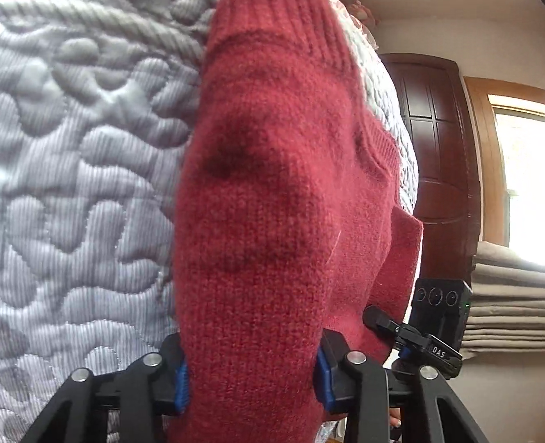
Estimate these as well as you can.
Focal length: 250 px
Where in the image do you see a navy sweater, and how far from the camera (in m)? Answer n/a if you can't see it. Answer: n/a
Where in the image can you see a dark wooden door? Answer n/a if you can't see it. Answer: (433,139)
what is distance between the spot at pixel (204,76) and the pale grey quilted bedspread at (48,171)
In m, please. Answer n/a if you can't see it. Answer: 0.070 m
